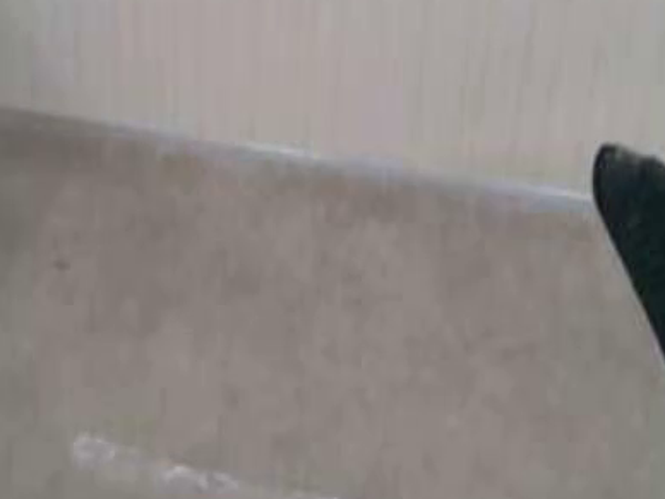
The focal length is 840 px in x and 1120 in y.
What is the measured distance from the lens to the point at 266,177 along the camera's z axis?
3.373 feet

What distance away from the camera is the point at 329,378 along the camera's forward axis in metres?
0.81

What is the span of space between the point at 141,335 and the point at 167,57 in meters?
0.32

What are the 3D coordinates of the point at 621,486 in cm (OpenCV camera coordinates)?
(23.2, 14.5, 76.9)

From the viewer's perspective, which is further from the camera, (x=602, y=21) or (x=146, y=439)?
(x=602, y=21)

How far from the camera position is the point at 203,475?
27.79 inches

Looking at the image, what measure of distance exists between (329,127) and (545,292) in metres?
0.28

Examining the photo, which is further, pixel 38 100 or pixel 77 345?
pixel 38 100

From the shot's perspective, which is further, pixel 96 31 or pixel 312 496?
pixel 96 31

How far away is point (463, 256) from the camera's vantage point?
0.97m

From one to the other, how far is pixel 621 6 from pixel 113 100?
0.59m

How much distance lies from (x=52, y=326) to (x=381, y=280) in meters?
0.35

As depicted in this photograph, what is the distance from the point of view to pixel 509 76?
0.99 meters

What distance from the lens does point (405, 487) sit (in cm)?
73.2

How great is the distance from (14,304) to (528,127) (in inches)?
23.59

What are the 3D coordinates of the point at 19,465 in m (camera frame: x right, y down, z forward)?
(-0.263, 0.139, 0.681)

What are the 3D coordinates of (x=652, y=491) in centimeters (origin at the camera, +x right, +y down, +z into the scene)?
(25.6, 14.7, 76.8)

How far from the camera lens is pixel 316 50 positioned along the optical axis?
998 millimetres

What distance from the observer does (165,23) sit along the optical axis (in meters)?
0.99

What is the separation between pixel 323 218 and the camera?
3.233 feet

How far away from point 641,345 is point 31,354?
1.953 feet
